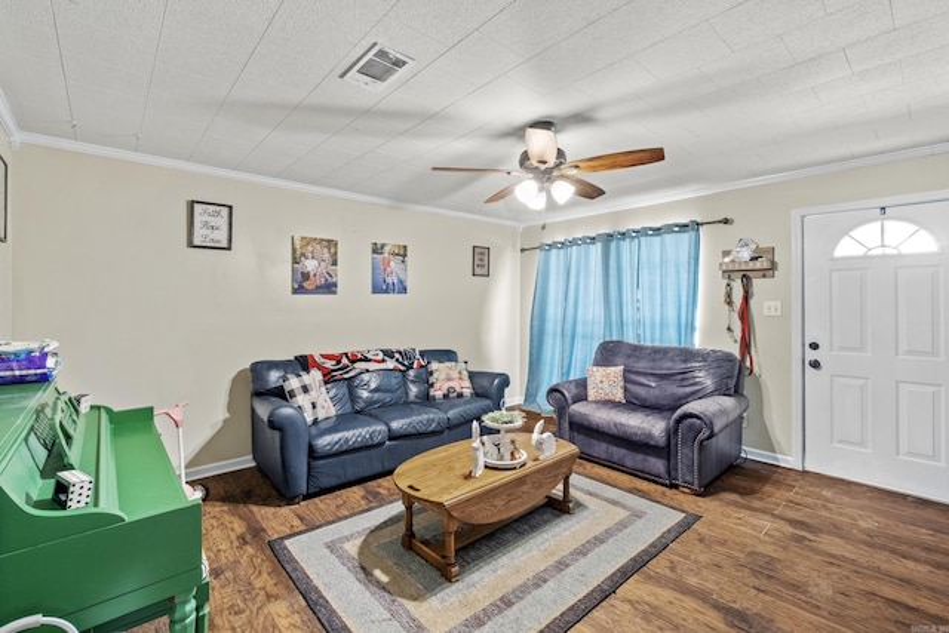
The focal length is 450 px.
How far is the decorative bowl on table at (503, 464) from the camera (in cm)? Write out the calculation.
Edges: (484, 463), (528, 457)
Actual size ≈ 25.0 cm
Apparent size = √((528 - 484)² + (463 - 457)²) = 44 px
Distance from the camera = focal length · actual size / apparent size = 450 · 25.0 / 44 = 255.7 cm
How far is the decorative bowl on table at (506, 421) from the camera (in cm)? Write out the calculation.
Edges: (481, 421), (525, 421)
Actual size ≈ 28.1 cm
Apparent size = 525 - 481 = 44 px
Distance from the camera = focal length · actual size / apparent size = 450 · 28.1 / 44 = 287.4 cm
